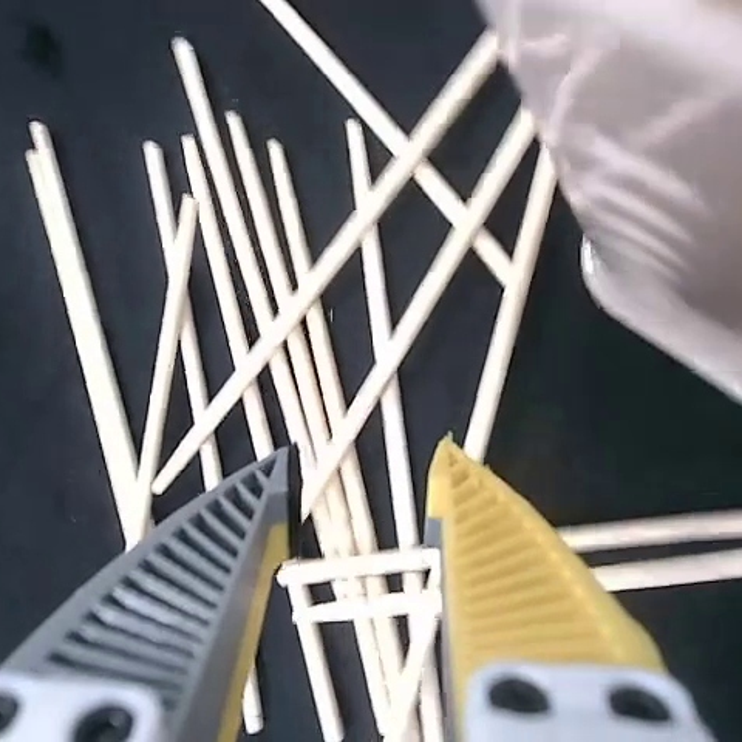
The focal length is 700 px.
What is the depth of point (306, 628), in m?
0.217
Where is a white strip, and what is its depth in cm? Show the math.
Location: (44, 169)
Endpoints: (33, 122), (134, 513)
Size in the image = √((134 - 33)² + (513 - 122)²) = 404 px
Actual size ≈ 15.4 cm
Distance from the camera = focal length × actual size / size in the image = 700 × 15.4 / 404 = 26.7 cm
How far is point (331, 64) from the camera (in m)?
0.221
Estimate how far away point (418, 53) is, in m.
0.210
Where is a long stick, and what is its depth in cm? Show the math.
Location: (469, 76)
Endpoints: (161, 491), (490, 48)
Size in the image = √((490 - 161)² + (491 - 48)²) = 552 px
Actual size ≈ 17.3 cm
Distance from the camera = focal length × actual size / size in the image = 700 × 17.3 / 552 = 21.9 cm
